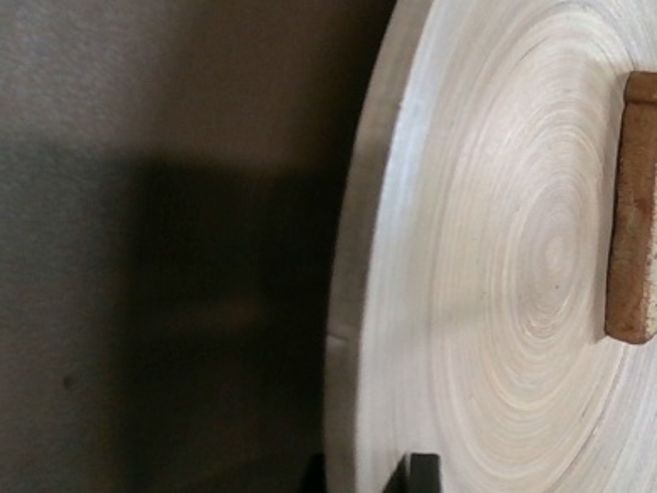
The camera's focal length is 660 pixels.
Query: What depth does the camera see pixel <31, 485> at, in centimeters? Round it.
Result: approximately 12 cm
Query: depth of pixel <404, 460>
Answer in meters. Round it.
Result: approximately 0.16 m
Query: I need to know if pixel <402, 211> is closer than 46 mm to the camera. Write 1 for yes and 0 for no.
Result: 0
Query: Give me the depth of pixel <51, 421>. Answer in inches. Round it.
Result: approximately 5 in
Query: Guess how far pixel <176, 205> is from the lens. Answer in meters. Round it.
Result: approximately 0.13 m
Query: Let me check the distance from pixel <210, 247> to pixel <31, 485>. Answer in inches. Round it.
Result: approximately 2 in
